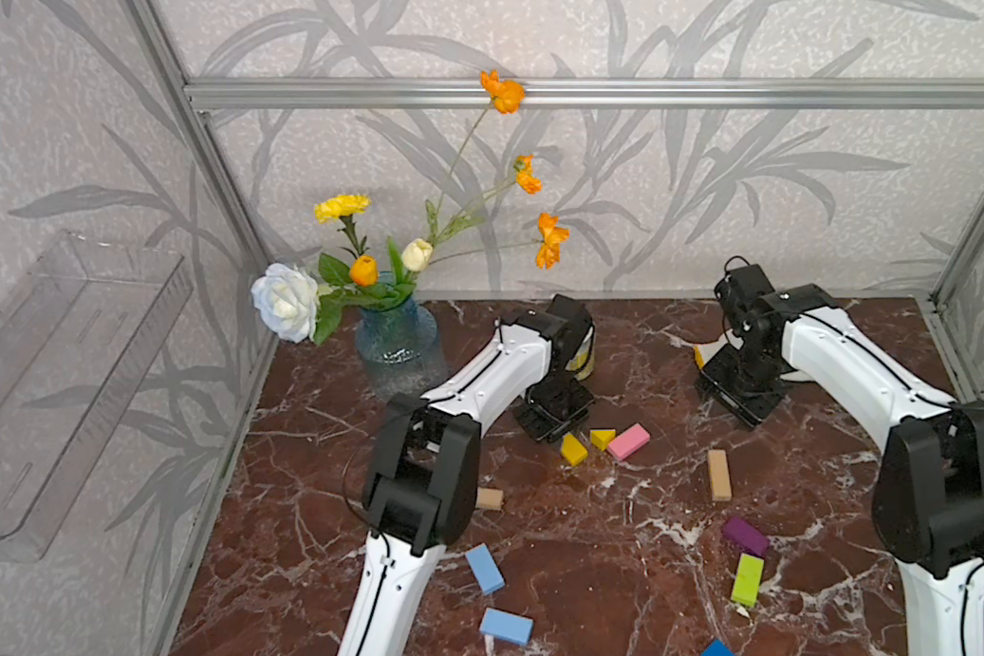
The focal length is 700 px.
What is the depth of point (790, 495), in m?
0.990
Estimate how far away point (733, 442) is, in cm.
104.8
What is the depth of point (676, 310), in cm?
122.2
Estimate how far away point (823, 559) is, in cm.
92.9
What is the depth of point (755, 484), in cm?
99.9
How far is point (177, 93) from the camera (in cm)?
93.6
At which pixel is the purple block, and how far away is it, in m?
(750, 535), 0.948 m
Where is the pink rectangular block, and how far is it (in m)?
(628, 442), 1.034 m
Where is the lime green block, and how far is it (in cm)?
(746, 588), 89.4 cm
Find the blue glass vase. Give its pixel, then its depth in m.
(405, 334), 1.012 m
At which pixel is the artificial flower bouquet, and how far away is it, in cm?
(291, 302), 76.0 cm
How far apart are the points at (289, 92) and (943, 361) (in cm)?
108.2
